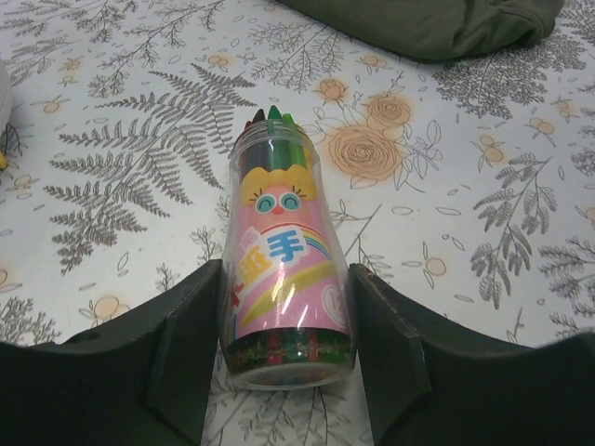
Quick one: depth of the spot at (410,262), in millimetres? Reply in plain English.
The range from the camera to the spot at (410,262) is 173 millimetres.
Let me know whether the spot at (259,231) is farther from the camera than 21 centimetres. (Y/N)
N
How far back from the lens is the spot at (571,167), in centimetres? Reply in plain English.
The spot at (571,167) appears at a camera distance of 21.0 centimetres.
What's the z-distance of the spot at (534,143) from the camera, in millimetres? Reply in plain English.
The spot at (534,143) has a depth from the camera of 220 millimetres.
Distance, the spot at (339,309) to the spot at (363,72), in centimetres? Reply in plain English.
The vector from the spot at (339,309) to the spot at (363,72) has a length of 19.0 centimetres.
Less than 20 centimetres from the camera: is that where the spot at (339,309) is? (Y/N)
Y
